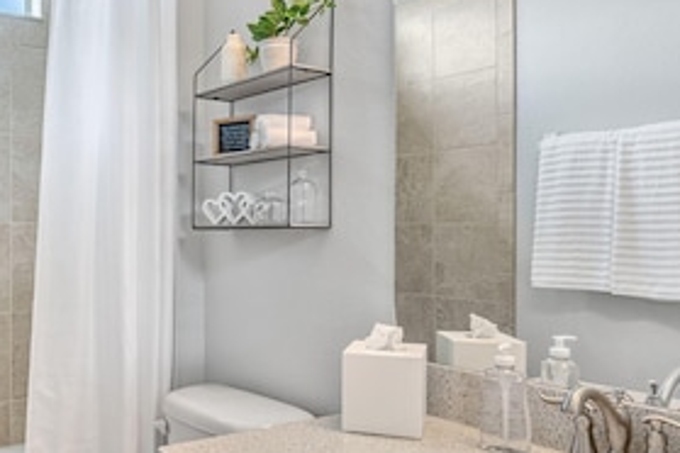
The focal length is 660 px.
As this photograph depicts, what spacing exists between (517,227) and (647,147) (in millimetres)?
248

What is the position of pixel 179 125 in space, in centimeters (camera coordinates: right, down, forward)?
(-53, -33, 205)

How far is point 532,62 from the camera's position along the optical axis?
1303mm

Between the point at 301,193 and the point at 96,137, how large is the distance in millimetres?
624

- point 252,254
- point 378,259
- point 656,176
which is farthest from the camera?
point 252,254

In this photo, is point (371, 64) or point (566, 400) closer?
point (566, 400)

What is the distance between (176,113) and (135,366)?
31.0 inches

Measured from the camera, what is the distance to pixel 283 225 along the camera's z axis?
1740mm

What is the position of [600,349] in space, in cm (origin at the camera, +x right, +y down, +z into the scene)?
(41, 20, 121)

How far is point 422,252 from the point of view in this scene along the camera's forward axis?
1.45m

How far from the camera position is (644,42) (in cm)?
116

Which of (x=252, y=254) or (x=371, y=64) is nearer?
(x=371, y=64)

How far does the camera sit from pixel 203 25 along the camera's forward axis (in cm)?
209

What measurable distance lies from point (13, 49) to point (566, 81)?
1964mm

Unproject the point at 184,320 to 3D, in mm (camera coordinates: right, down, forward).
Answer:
(-515, 304, 2056)

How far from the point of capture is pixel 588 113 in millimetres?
1231

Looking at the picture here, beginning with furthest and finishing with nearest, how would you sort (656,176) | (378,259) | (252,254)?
(252,254), (378,259), (656,176)

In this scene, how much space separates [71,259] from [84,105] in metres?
0.45

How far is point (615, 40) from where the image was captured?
47.2 inches

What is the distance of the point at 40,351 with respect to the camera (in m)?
1.69

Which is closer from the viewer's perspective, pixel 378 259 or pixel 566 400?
pixel 566 400

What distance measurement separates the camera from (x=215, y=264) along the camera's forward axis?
2.07 meters

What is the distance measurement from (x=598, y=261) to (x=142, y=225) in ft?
3.96
